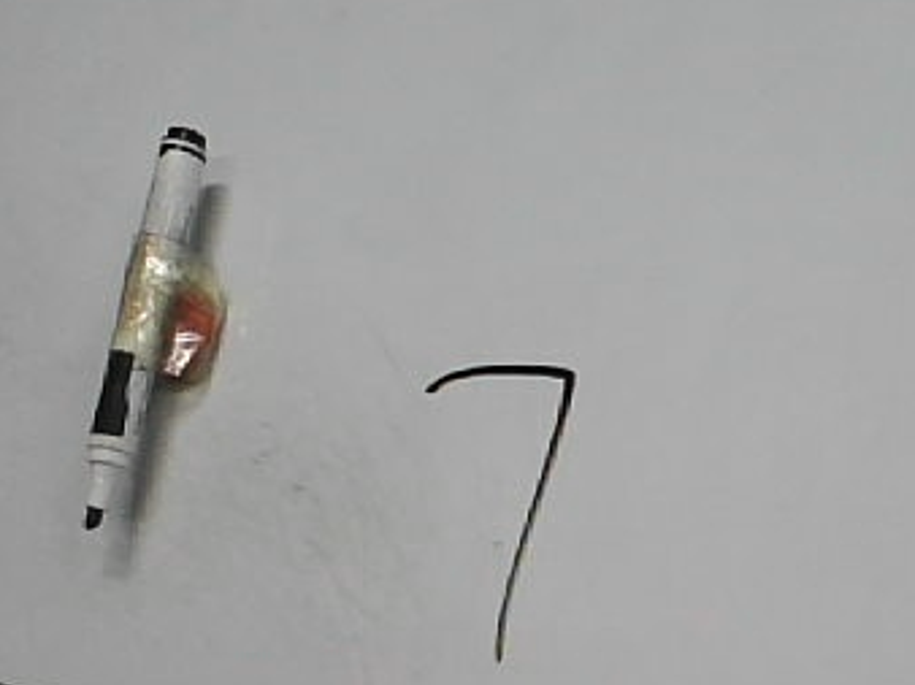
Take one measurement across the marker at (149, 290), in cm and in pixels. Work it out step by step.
Physical span ≈ 13.4 cm
Opposite edges: (96, 525), (186, 129)
Span in the image = √((186 - 96)² + (525 - 129)²) = 406 px
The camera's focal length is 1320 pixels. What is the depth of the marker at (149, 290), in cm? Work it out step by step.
Distance = focal length × physical span / span in the image = 1320 × 13.4 / 406 = 43.6 cm
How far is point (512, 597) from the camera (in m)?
0.361
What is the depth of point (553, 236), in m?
0.386
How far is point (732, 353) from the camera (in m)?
0.348
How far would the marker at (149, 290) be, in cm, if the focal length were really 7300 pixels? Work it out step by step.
Distance = focal length × physical span / span in the image = 7300 × 13.4 / 406 = 240.9 cm
